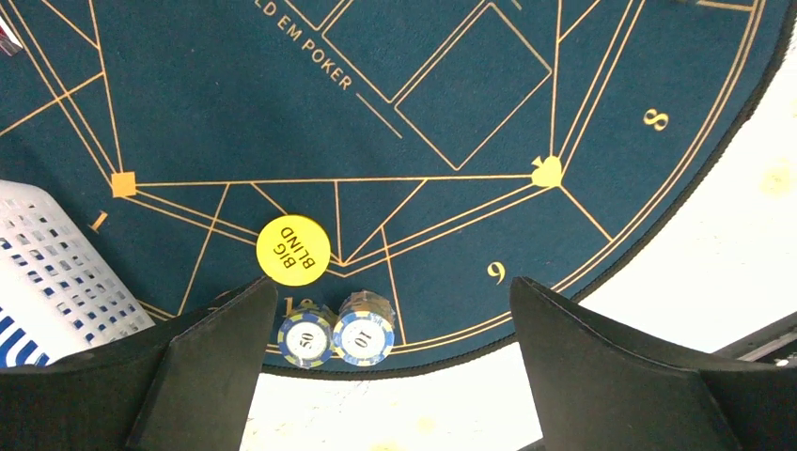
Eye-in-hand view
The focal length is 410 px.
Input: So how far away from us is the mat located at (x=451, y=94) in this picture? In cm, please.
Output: 26.4
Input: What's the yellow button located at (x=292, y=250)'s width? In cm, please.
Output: 5.1
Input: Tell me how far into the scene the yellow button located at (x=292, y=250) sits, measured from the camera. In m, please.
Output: 0.278
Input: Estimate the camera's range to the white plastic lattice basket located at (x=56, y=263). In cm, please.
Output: 23.0
